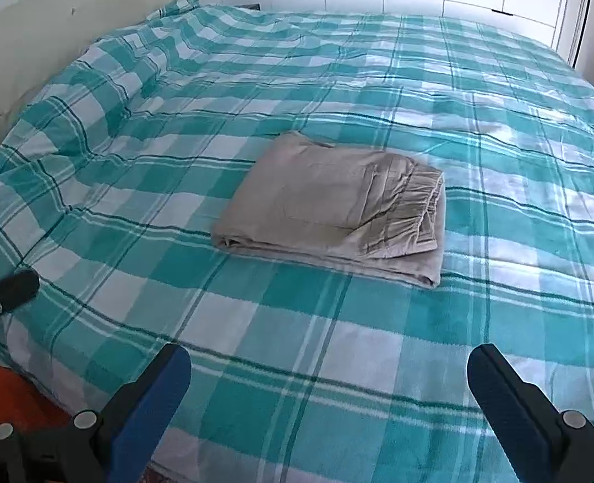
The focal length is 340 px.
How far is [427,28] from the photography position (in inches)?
43.34

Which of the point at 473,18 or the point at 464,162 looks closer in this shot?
the point at 464,162

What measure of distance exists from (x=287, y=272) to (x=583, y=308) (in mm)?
410

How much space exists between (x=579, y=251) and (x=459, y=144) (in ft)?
0.976

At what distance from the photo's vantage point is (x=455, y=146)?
0.566 metres

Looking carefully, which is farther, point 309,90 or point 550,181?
point 309,90

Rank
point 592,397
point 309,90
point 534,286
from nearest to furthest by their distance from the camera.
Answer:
point 592,397
point 534,286
point 309,90

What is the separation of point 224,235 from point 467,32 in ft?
4.333

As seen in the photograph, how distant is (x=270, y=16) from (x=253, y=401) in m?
1.566

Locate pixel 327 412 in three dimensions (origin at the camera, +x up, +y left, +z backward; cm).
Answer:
(-16.7, -2.8, -30.4)

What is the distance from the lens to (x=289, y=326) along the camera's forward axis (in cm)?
38.7

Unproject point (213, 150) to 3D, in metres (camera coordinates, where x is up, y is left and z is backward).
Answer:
(0.180, 0.166, -0.649)

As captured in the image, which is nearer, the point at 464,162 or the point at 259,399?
the point at 259,399

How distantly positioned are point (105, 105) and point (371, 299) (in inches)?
31.72

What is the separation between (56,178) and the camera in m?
0.612

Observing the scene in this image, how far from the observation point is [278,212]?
0.489 m

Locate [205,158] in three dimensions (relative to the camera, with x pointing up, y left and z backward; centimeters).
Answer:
(15.9, 17.9, -63.2)

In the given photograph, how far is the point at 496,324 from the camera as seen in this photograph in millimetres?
341

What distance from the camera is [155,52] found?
36.16 inches

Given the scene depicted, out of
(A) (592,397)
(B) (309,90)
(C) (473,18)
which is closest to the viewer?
(A) (592,397)

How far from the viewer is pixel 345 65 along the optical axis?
2.849 feet

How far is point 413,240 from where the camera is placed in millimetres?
418

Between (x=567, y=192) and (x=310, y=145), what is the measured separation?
18.84 inches
